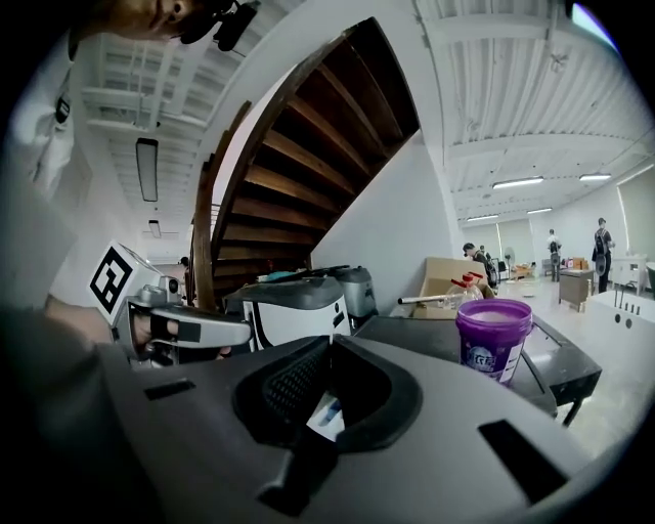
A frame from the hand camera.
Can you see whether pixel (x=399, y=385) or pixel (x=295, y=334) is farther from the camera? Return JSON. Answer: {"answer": "pixel (x=295, y=334)"}
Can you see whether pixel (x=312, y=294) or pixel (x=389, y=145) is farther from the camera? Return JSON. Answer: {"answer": "pixel (x=389, y=145)"}
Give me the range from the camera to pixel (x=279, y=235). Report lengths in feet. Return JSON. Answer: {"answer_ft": 5.5}
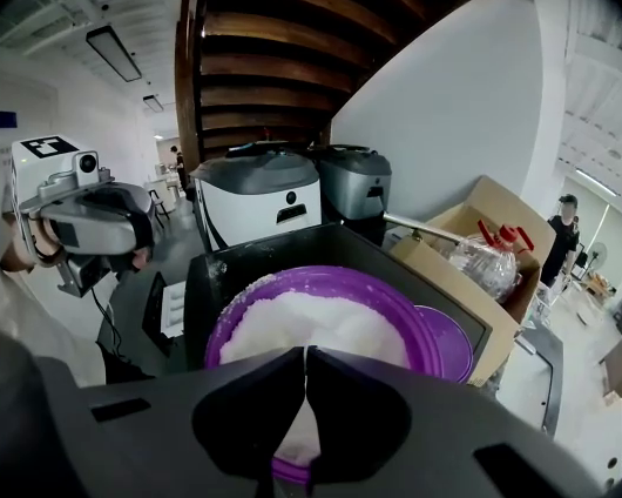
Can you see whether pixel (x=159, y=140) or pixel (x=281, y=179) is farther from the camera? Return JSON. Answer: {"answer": "pixel (x=159, y=140)"}
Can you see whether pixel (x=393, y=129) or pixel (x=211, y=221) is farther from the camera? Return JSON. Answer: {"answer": "pixel (x=393, y=129)"}
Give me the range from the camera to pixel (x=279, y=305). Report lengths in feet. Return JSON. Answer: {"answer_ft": 0.5}
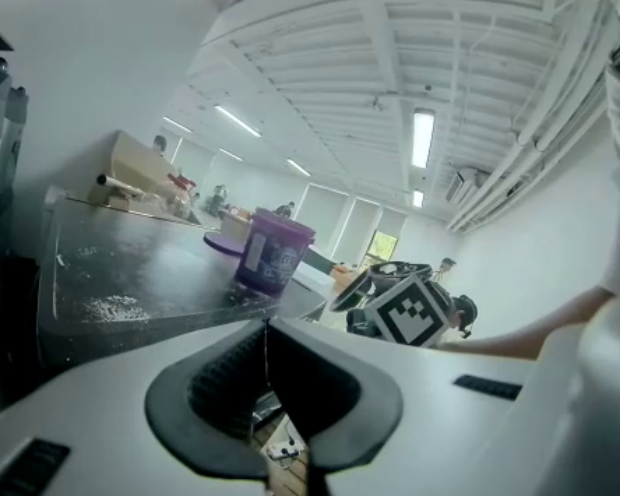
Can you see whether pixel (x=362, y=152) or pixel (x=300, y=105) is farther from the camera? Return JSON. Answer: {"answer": "pixel (x=362, y=152)"}
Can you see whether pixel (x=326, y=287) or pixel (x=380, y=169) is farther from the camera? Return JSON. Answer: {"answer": "pixel (x=380, y=169)"}
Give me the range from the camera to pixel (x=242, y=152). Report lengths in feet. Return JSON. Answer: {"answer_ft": 12.7}
